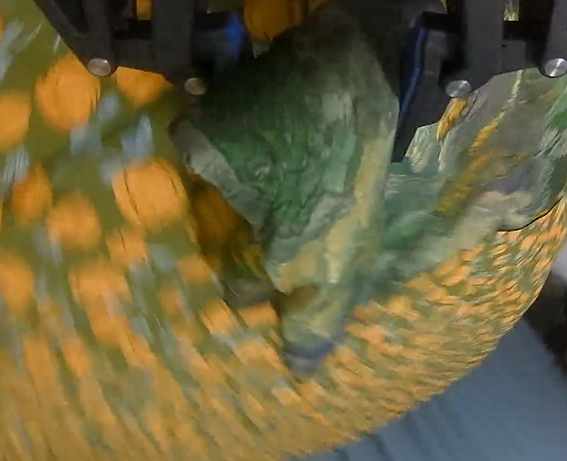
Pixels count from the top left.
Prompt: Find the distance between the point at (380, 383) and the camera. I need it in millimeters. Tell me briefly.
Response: 829mm.

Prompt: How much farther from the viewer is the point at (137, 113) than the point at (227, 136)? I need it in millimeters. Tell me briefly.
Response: Around 88mm deeper.

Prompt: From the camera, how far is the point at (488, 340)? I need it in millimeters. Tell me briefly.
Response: Looks like 1049mm.

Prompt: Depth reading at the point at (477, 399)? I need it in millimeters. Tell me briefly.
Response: 1916mm, roughly.

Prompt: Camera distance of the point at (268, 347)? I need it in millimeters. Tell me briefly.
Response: Roughly 428mm from the viewpoint.

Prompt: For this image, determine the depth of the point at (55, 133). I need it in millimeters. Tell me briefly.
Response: About 152mm.

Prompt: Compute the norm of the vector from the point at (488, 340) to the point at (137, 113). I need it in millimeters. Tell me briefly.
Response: Roughly 1305mm.

